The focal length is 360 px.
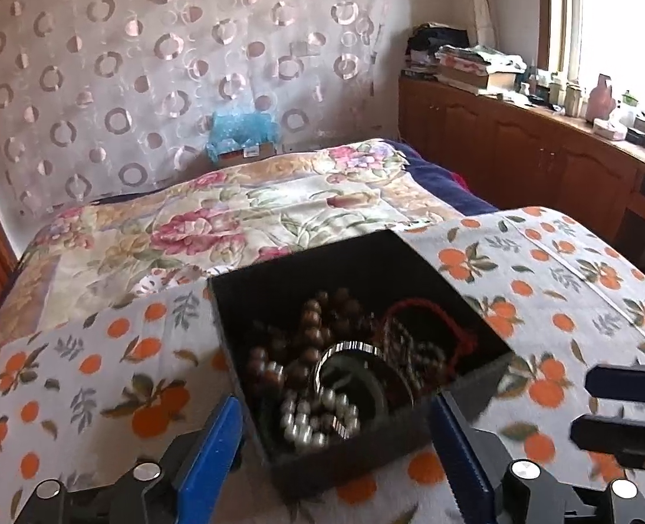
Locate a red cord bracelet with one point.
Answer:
(446, 328)

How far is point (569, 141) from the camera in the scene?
43.16 inches

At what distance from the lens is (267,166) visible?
1.290 meters

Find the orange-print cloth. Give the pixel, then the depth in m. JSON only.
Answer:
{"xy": [543, 272], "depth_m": 0.294}

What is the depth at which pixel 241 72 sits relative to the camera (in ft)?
5.719

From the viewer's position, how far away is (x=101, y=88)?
1.458m

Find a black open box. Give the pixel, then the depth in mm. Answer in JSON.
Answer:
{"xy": [278, 313], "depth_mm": 235}

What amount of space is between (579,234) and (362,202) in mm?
736

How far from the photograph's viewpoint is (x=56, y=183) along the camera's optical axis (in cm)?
159.1

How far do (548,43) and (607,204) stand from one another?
98.8cm

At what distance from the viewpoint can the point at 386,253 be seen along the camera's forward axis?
24.8 cm

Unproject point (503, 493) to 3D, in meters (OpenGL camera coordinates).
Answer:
(0.041, -0.051, -0.061)

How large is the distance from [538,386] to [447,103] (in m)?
1.849

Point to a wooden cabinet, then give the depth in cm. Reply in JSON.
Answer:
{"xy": [543, 142], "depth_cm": 122.2}

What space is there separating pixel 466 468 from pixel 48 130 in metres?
2.168

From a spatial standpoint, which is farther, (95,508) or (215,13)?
(215,13)

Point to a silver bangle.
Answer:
[345, 358]

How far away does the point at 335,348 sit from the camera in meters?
0.192

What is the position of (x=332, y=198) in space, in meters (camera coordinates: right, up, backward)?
(0.028, 0.187, -1.062)

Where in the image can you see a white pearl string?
[316,422]

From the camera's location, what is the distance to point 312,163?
130.1cm

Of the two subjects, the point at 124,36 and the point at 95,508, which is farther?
the point at 124,36

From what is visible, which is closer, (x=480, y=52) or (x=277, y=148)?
(x=480, y=52)
